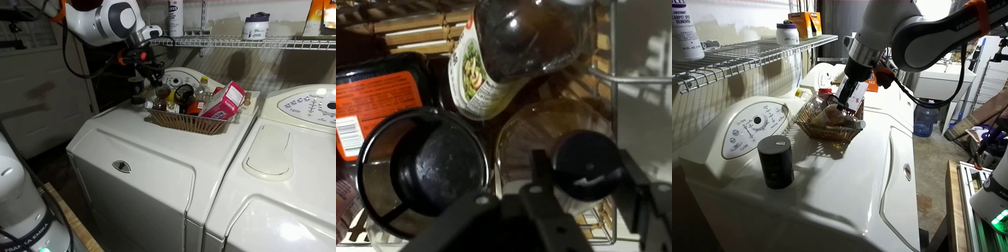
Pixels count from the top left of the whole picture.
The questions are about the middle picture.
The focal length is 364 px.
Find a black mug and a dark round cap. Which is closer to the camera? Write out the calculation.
Black mug: at (423, 171), depth ≈ 25.4 cm
Dark round cap: at (589, 165), depth ≈ 15.3 cm
Depths: 15.3 < 25.4
Answer: dark round cap
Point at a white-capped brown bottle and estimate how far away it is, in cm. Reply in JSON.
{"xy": [532, 22], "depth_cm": 17.2}
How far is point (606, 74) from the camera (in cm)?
22.5
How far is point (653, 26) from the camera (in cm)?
29.3
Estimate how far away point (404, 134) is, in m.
0.250
